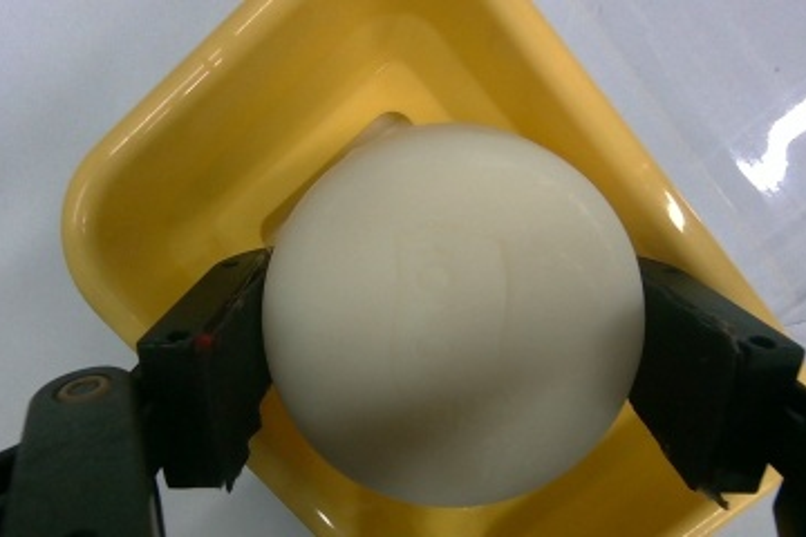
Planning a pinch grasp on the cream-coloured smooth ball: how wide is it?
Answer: 58mm
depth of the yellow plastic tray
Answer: 101mm
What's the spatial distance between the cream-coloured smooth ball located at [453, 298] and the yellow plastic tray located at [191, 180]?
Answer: 64mm
